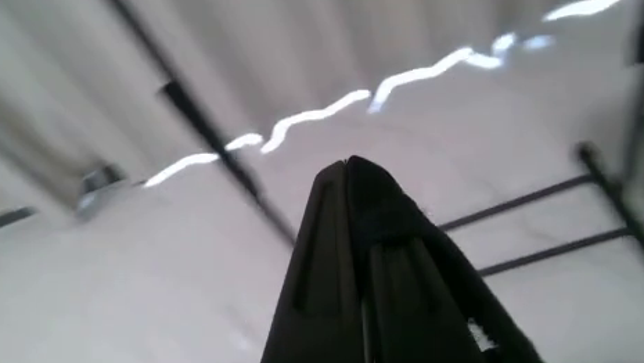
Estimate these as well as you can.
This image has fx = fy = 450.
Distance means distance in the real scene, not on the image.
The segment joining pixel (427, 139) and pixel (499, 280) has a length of 52 cm.
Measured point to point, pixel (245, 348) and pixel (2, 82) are 111 cm apart.
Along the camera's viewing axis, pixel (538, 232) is 111 cm out.
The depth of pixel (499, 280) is 107 cm.
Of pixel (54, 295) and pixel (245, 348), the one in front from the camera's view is pixel (245, 348).
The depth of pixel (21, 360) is 140 cm.
